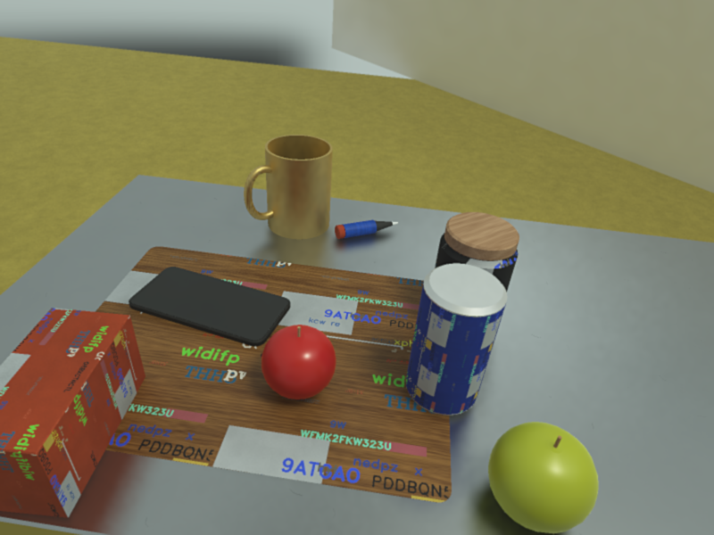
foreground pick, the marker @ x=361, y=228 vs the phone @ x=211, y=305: the phone
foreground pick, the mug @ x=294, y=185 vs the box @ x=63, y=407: the box
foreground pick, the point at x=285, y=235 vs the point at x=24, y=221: the point at x=285, y=235
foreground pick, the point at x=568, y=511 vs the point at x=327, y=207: the point at x=568, y=511
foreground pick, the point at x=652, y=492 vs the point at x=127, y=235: the point at x=652, y=492
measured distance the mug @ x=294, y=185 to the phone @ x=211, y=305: 18.2 cm
